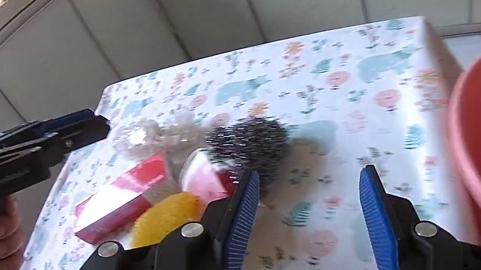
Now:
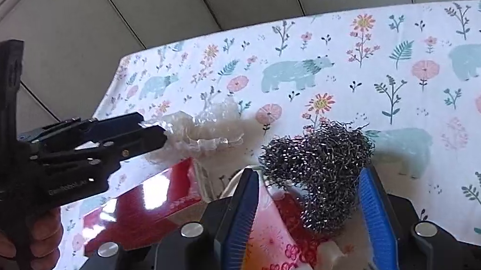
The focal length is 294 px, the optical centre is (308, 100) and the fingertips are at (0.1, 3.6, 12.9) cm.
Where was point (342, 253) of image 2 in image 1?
[266, 209]
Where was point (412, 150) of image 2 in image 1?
[321, 136]
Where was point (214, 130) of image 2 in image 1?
[176, 132]
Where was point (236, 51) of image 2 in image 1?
[198, 77]
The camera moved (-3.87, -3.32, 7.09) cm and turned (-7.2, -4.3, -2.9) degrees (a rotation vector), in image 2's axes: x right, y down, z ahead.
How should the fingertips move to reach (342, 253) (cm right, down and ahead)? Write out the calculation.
In image 1: (266, 209)
Lens distortion: too large to triangulate
Depth by eye ≈ 14.4 cm
Right of the camera ≈ 1.9 cm
Down from the camera ≈ 8.4 cm
Offset = (right, down, depth) - fingertips = (1.9, 8.4, 14.4) - (0.1, 3.6, 12.9) = (1.8, 4.8, 1.5) cm
Would the fingertips close on that exact spot? no
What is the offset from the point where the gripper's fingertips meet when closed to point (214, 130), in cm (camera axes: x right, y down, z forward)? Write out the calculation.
In image 1: (176, 132)
Lens distortion: large, but it mostly cancels out here
Corrected for the turn = (176, 132) rotated by (7.2, 4.3, 2.9) degrees = (202, 89)
Parallax in y = 89 - 130 = -41 px
Pixels from centre = 89 - 100 = -11 px
Depth = (focal length * move down - pixels from centre * move ahead) / parallax = (294 * (-3.32) - (-11) * 7.09) / (-41) = (-976.08 - (-77.99)) / (-41) = -898.09 / (-41) = 21.9 cm
Right of the camera ≈ -7.3 cm
Down from the camera ≈ 2.3 cm
Offset = (right, down, depth) - fingertips = (-7.3, 2.3, 21.9) - (0.1, 3.6, 12.9) = (-7.4, -1.3, 9.0) cm
Would the fingertips close on that exact spot? no
